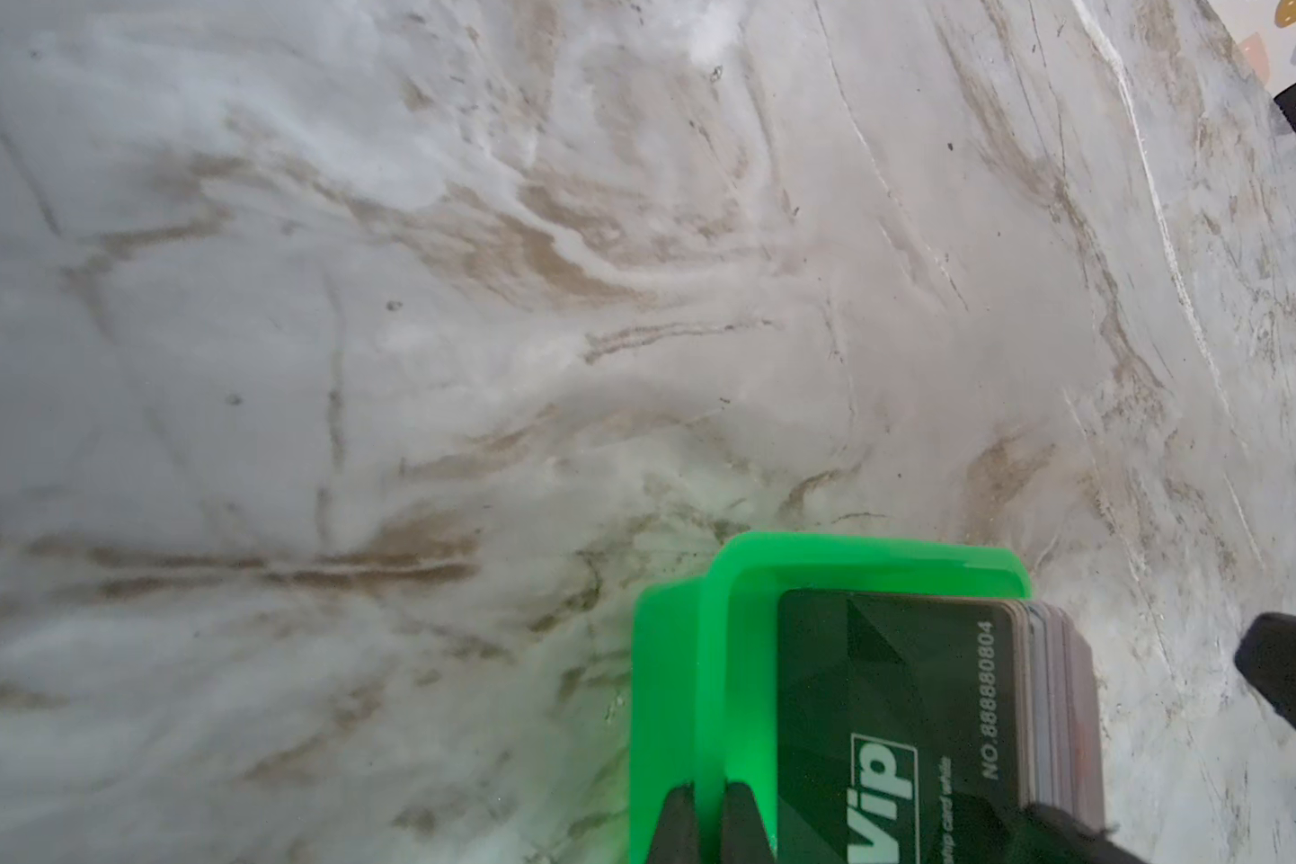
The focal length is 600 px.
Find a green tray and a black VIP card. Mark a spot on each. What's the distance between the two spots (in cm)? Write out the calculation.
Green tray: pixel (702, 619), depth ≈ 9.1 cm
Black VIP card: pixel (900, 792), depth ≈ 12.3 cm
Difference in the image plane ≈ 5.6 cm
Depth difference = 12.3 - 9.1 = 3.2 cm
Straight-line distance = √(difference in the image plane² + depth difference²) = √(5.6² + 3.2²) = 6.4 cm
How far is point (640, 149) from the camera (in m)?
0.142
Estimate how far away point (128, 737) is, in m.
0.087
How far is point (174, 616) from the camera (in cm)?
9.1
